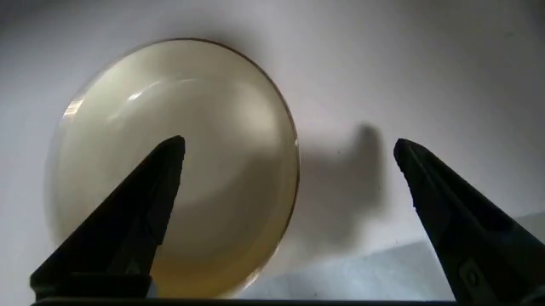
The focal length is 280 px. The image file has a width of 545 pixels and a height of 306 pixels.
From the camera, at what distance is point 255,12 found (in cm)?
22.1

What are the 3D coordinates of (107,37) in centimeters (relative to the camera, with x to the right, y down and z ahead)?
(-15.3, -10.9, 26.1)

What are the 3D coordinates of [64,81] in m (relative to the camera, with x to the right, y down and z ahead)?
(-0.193, -0.068, 0.260)

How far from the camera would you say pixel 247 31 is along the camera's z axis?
0.716 feet

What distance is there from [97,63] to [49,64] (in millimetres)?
56

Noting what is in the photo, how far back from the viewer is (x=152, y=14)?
0.251 meters

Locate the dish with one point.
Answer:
(223, 161)

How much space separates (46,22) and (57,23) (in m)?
0.014

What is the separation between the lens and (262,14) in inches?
8.62

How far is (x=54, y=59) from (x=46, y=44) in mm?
24

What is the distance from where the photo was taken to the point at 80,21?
0.276 metres

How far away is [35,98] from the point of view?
0.263 metres

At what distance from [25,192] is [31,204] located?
0.56 inches

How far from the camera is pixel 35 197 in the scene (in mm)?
239

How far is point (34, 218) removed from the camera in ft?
0.767
